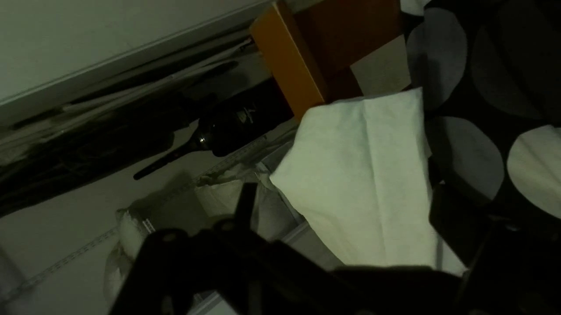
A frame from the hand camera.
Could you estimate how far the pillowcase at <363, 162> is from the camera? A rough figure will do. roughly 30 centimetres
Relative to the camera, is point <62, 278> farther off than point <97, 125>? yes
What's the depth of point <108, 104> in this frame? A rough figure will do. roughly 137 centimetres
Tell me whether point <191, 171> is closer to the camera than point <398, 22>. no
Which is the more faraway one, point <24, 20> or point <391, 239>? point <24, 20>
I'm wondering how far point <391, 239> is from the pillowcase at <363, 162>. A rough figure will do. roughly 8 centimetres
